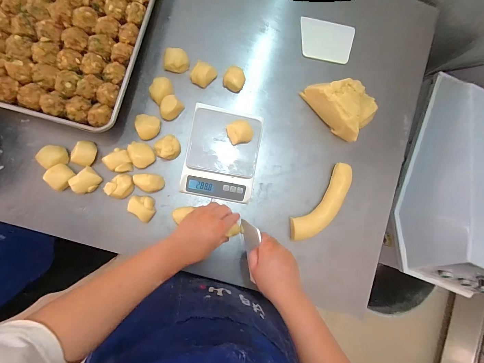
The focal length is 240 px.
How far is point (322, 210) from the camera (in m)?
0.511
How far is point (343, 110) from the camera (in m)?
0.499
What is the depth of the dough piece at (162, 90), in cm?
50.6
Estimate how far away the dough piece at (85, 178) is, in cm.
46.9
